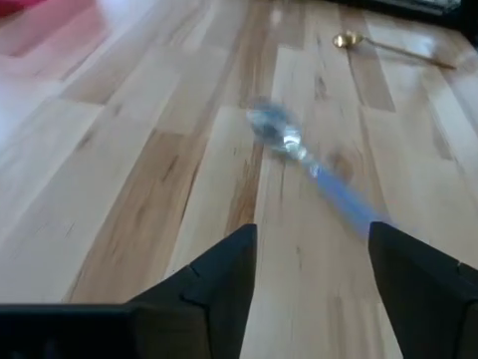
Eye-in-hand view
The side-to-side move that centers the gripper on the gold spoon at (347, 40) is three inches right.
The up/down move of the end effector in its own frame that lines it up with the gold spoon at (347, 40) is three inches up.
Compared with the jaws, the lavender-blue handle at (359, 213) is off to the right.
